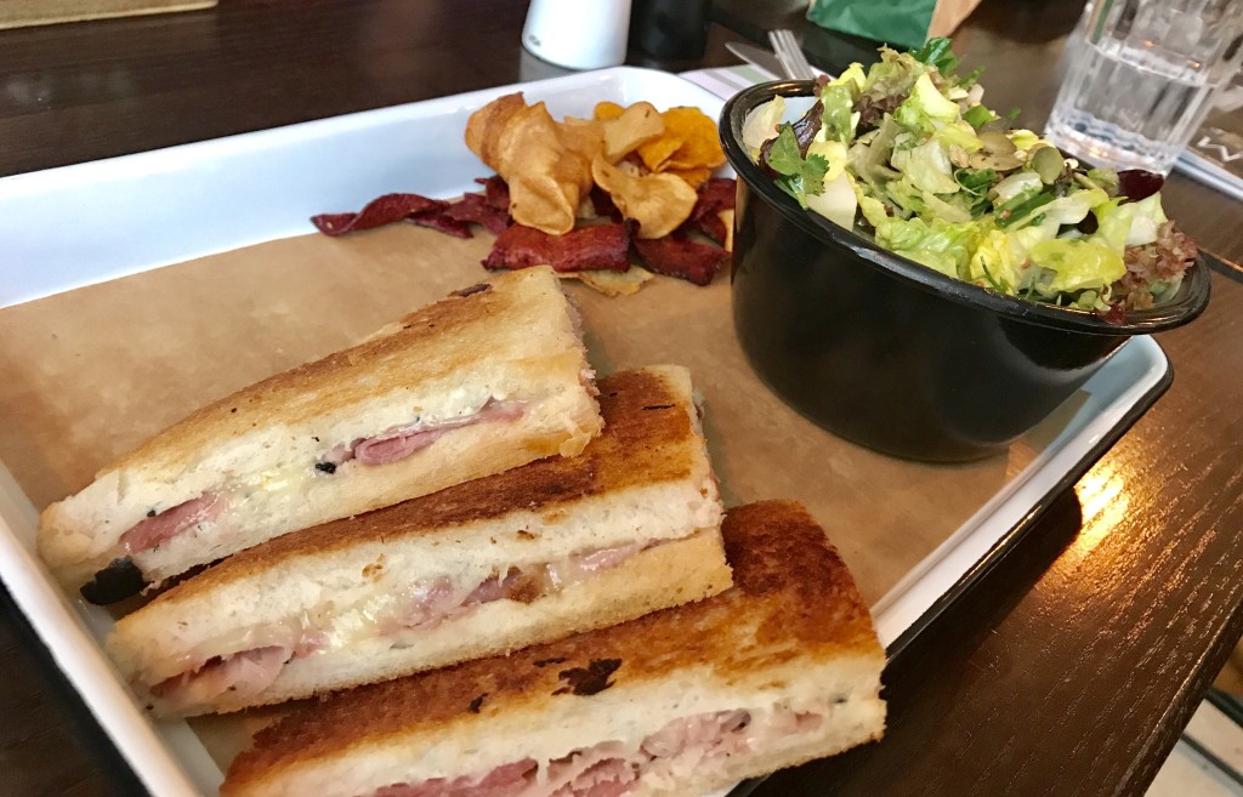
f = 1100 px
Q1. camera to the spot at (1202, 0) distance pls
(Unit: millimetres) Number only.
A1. 414

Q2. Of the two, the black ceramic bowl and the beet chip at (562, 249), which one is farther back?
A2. beet chip

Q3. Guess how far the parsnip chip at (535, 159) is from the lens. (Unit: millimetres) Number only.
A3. 328

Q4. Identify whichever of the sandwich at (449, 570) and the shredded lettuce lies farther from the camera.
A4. shredded lettuce

